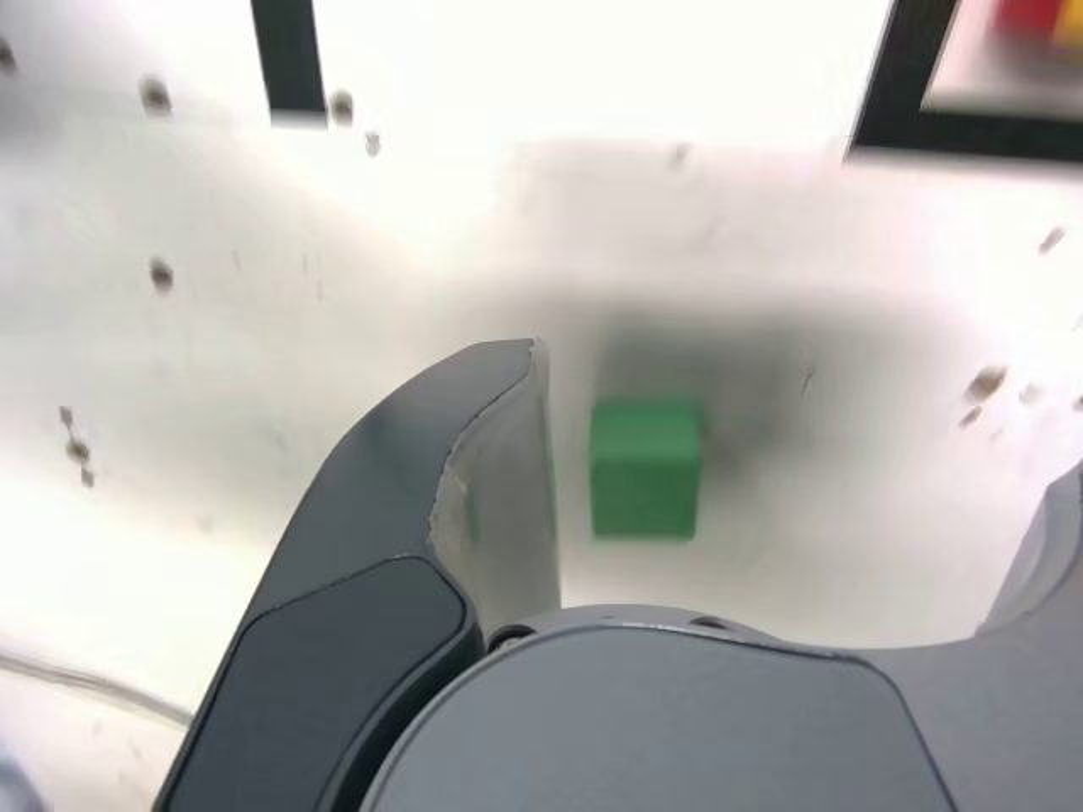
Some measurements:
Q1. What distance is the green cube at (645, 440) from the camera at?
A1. Approximately 0.242 meters.

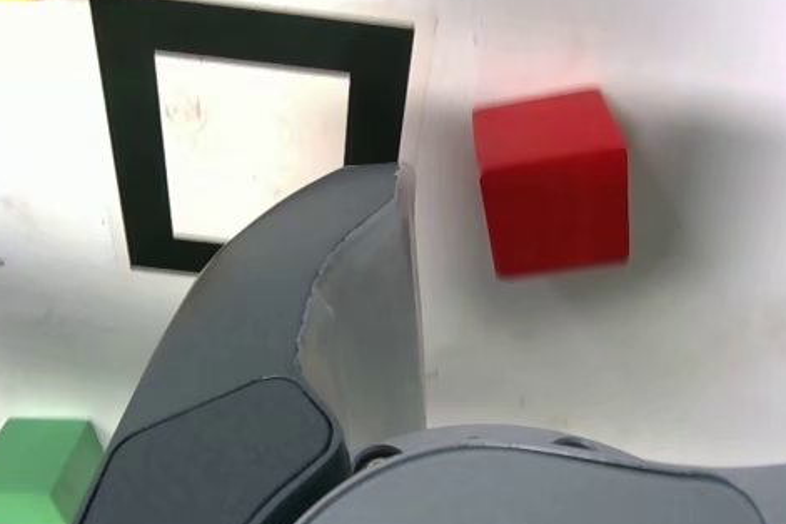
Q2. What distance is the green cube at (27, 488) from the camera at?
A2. Approximately 0.276 meters.

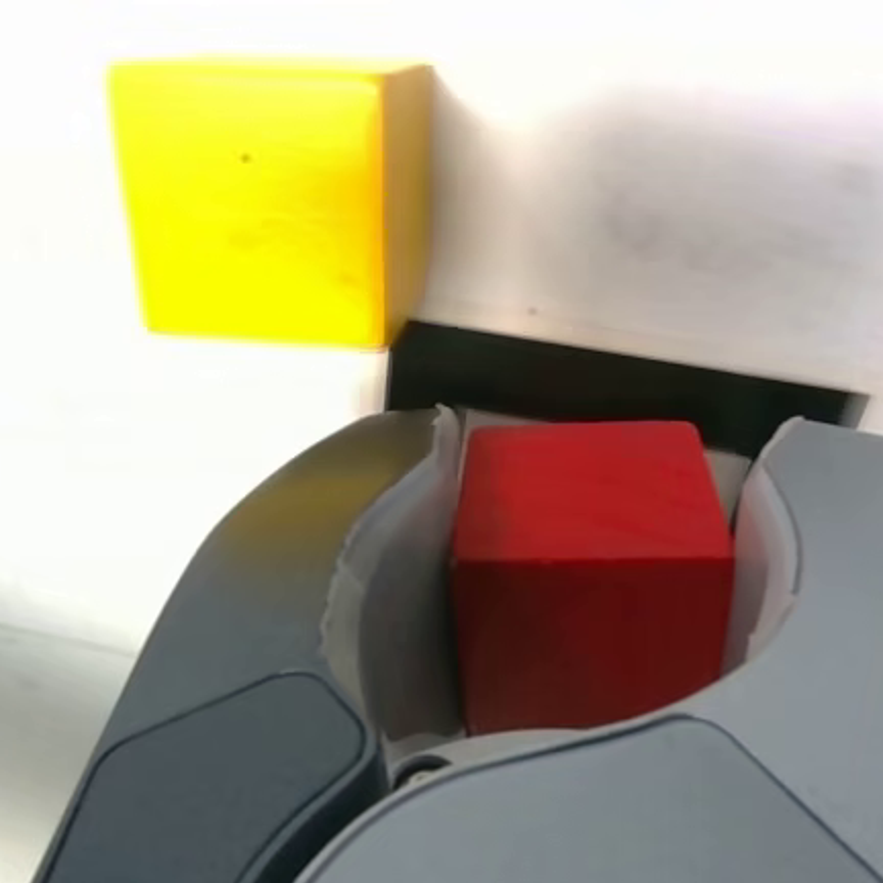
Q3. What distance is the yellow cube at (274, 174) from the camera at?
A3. Approximately 0.113 meters.

